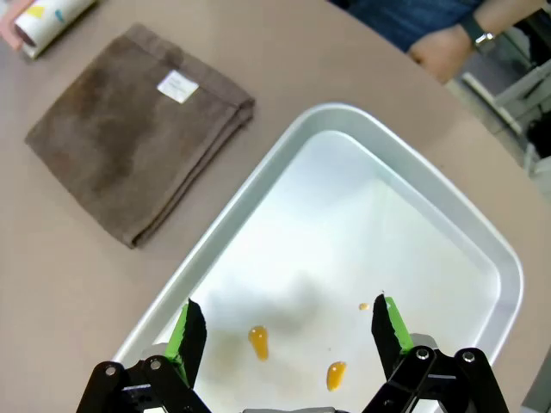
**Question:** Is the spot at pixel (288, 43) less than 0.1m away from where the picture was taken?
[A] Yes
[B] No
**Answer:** [B]

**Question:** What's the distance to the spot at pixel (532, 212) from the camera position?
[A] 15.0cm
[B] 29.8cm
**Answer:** [B]

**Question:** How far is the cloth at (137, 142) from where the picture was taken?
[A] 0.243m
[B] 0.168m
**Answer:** [A]

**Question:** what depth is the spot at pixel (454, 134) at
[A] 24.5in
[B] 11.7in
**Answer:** [B]

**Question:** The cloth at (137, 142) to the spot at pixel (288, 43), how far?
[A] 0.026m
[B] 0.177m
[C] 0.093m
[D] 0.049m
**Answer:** [B]

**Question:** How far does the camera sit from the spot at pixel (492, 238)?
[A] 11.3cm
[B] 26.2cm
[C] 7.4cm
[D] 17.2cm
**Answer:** [B]

